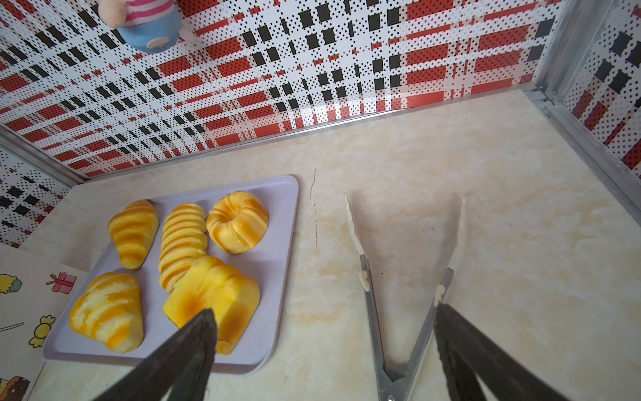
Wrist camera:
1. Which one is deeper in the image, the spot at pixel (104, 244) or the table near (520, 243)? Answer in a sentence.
Comparing the spot at pixel (104, 244) and the table near (520, 243), the more distant object is the spot at pixel (104, 244).
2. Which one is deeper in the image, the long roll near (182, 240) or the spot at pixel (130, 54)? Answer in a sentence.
Comparing the long roll near (182, 240) and the spot at pixel (130, 54), the more distant object is the spot at pixel (130, 54).
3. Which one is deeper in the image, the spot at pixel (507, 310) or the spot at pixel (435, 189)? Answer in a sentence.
Comparing the spot at pixel (507, 310) and the spot at pixel (435, 189), the more distant object is the spot at pixel (435, 189).
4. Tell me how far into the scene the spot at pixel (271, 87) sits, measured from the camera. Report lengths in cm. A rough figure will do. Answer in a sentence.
In camera coordinates, the spot at pixel (271, 87) has a depth of 48 centimeters.
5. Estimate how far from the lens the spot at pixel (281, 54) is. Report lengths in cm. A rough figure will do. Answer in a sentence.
Relative to the camera, the spot at pixel (281, 54) sits at a depth of 43 centimeters.
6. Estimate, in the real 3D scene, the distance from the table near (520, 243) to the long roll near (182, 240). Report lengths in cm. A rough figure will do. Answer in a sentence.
Taking depth into account, the table near (520, 243) and the long roll near (182, 240) are 45 centimeters apart.
